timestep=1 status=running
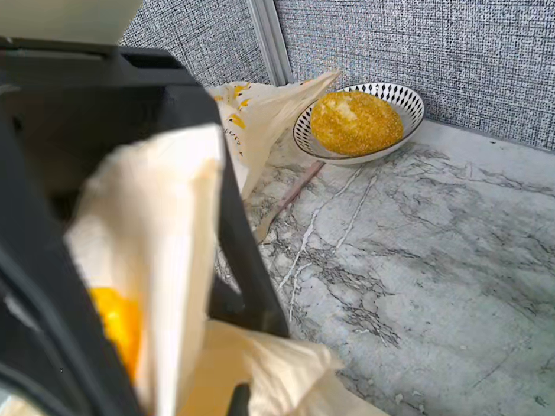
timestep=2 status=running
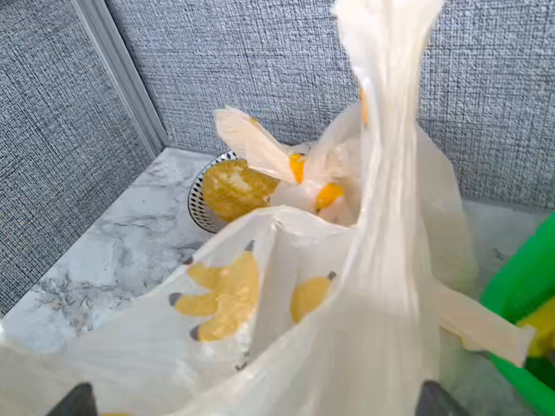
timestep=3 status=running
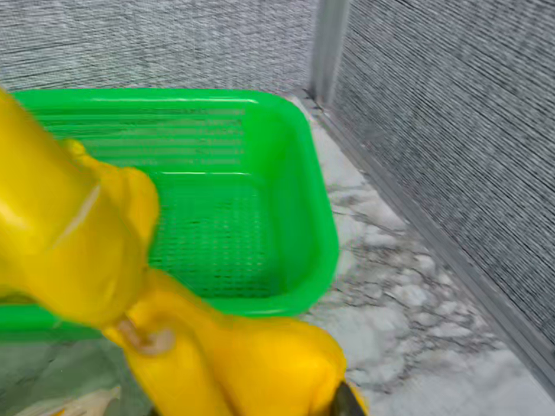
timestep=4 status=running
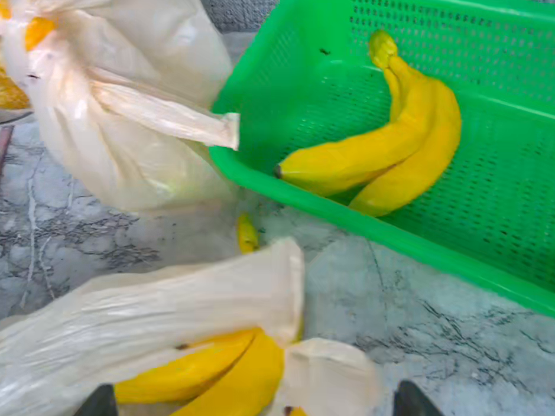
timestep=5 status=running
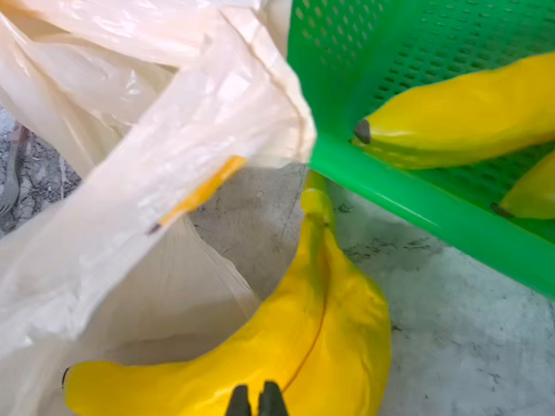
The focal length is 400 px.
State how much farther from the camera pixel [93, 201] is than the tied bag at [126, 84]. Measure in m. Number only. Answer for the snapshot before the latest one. 0.182
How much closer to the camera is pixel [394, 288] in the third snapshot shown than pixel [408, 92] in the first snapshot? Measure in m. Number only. 0.236
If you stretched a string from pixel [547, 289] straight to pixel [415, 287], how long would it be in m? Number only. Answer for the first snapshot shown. 0.120
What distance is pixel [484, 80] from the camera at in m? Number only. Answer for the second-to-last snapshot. 0.434
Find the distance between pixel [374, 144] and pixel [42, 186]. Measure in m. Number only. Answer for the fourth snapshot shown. 0.401
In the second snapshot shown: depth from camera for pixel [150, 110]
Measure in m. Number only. 0.862
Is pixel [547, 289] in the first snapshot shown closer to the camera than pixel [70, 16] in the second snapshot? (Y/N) Y.
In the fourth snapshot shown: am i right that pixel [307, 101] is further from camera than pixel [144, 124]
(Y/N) Y.
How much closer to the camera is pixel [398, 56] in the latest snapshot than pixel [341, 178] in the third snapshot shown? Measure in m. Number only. 0.242
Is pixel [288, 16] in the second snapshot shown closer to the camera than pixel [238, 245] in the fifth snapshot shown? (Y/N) N.
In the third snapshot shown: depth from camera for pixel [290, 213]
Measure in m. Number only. 0.413
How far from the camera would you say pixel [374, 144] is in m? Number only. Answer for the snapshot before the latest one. 0.356
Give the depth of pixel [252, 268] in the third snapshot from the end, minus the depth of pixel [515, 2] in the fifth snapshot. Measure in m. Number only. 0.157
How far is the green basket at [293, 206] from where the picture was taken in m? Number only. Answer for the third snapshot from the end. 0.409
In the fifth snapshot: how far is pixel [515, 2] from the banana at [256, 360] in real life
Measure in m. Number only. 0.262
